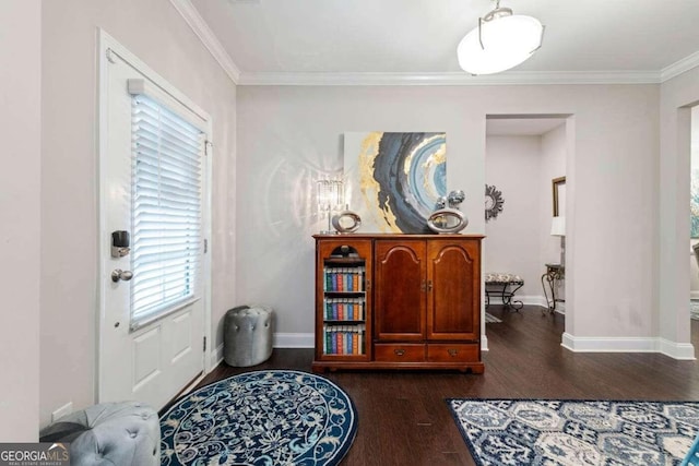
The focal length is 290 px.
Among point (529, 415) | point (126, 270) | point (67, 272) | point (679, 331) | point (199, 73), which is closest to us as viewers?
point (67, 272)

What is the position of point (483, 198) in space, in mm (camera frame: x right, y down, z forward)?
(1415, -370, 3076)

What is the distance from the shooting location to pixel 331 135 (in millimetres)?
3135

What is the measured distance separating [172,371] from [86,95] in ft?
5.86

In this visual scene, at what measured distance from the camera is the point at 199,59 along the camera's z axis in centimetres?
240

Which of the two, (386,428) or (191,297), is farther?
(191,297)

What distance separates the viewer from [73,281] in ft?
4.40

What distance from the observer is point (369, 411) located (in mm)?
2033

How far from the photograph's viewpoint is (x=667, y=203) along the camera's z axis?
2986 millimetres

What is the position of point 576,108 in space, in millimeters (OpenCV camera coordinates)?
(2424, -1332, 3111)

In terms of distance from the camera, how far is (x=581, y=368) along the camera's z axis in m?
2.69

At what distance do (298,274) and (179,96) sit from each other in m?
1.91

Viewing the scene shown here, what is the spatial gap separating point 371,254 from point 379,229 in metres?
0.50

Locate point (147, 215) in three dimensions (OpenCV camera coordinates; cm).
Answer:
(-124, -11, 179)

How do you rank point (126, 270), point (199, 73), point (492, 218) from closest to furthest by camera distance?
point (126, 270) → point (199, 73) → point (492, 218)

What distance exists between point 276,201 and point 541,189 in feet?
14.5

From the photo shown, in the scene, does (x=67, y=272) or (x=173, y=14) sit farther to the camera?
(x=173, y=14)

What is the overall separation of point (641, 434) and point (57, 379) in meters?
3.18

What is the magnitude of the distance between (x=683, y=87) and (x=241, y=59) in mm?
4370

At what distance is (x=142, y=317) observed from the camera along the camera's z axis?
175 cm

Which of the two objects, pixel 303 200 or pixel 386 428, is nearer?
pixel 386 428

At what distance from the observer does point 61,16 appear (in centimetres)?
127

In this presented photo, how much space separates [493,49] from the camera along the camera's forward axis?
6.03 ft
